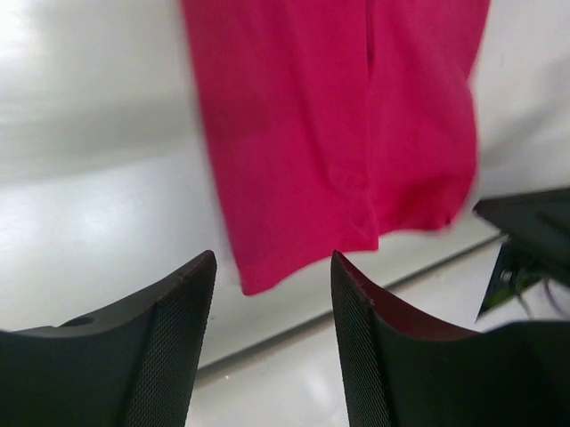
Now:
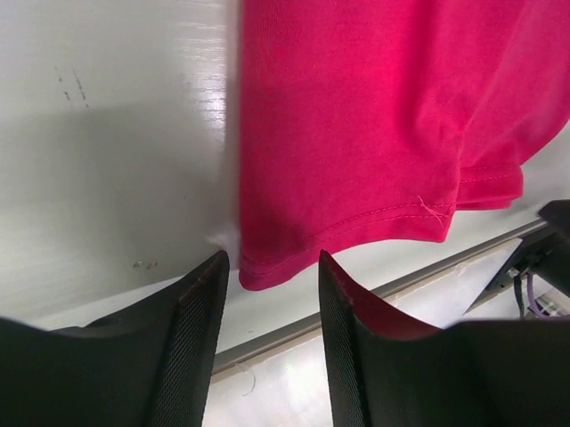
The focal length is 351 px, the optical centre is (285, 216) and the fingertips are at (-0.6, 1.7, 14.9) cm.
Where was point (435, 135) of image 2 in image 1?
[344, 185]
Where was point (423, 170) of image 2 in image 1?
[345, 206]
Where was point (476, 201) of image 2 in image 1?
[399, 225]
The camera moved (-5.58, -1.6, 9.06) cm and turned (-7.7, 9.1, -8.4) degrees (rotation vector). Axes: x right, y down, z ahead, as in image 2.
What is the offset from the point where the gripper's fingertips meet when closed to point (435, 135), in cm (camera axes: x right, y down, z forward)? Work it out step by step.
Match in image 1: (344, 185)
Lens distortion: small
Corrected for the turn = (344, 185) rotated by (7.7, -9.1, 8.4) degrees = (296, 143)
Disparity in x = 296 - 435 = -139 px
Pixels from centre = 296 - 285 = 11 px
Depth = (focal length * move right - pixels from centre * move ahead) / disparity = (351 * (-5.58) - 11 * 9.06) / (-139) = (-1958.58 - 99.66) / (-139) = -2058.24 / (-139) = 14.8 cm
Right of the camera = (x - centre x) * depth / focal length = (435 - 285) * 14.8 / 351 = 6.3 cm
Down from the camera = (y - centre y) * depth / focal length = (135 - 216) * 14.8 / 351 = -3.4 cm
Offset = (right, down, depth) - fingertips = (6.3, -3.4, 14.8) - (-0.6, 1.7, 14.9) = (6.9, -5.1, -0.1) cm
Between the fingers? no
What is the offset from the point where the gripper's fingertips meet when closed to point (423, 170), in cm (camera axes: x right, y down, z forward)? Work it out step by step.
Match in image 1: (345, 206)
Lens distortion: small
Corrected for the turn = (345, 206) rotated by (7.7, -9.1, 8.4) degrees = (293, 164)
Disparity in x = 293 - 423 = -130 px
Pixels from centre = 293 - 285 = 8 px
Depth = (focal length * move right - pixels from centre * move ahead) / disparity = (351 * (-5.58) - 8 * 9.06) / (-130) = (-1958.58 - 72.48) / (-130) = -2031.06 / (-130) = 15.6 cm
Right of the camera = (x - centre x) * depth / focal length = (423 - 285) * 15.6 / 351 = 6.1 cm
Down from the camera = (y - centre y) * depth / focal length = (170 - 216) * 15.6 / 351 = -2.0 cm
Offset = (right, down, depth) - fingertips = (6.1, -2.0, 15.6) - (-0.6, 1.7, 14.9) = (6.7, -3.7, 0.7) cm
Between the fingers? no
